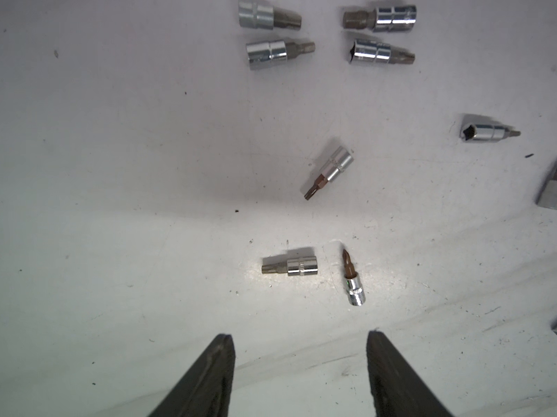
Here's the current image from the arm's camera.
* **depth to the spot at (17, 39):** 0.124 meters
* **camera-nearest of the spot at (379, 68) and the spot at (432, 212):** the spot at (379, 68)
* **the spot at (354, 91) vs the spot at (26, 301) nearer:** the spot at (354, 91)
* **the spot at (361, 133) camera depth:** 0.143 meters
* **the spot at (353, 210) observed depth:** 0.155 meters
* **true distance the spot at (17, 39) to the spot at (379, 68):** 0.192 meters
